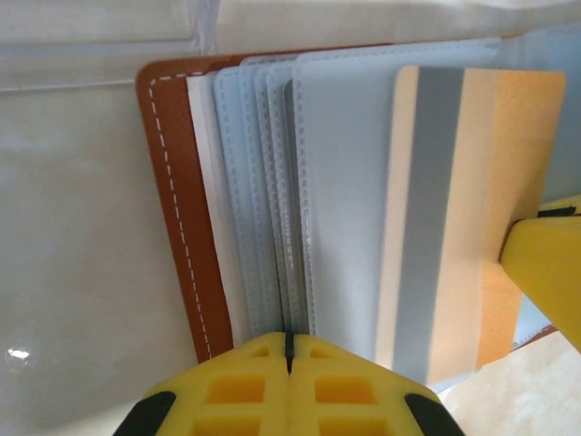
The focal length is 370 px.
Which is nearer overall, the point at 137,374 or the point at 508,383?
the point at 137,374

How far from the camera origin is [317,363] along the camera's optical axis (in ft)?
0.24

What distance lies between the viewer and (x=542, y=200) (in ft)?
0.36

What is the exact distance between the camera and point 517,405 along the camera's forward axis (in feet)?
0.48

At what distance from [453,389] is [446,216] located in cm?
7.4

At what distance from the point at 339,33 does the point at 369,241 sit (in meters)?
0.05

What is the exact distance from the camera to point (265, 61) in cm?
7.9

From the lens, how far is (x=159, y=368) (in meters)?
0.09

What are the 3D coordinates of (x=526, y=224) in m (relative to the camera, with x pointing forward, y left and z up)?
(0.097, -0.062, -0.002)

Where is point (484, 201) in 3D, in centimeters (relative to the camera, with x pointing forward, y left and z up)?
(9.6, -5.1, 0.4)

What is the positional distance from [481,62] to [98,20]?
0.277 feet

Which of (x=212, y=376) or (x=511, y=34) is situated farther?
(x=511, y=34)

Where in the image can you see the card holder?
(176, 206)

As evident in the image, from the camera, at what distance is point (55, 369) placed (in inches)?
3.20

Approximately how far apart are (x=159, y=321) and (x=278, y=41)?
0.07 metres

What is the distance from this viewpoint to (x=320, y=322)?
0.09 m

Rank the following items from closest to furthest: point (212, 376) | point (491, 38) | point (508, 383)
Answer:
point (212, 376)
point (491, 38)
point (508, 383)

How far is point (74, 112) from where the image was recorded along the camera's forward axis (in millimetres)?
72
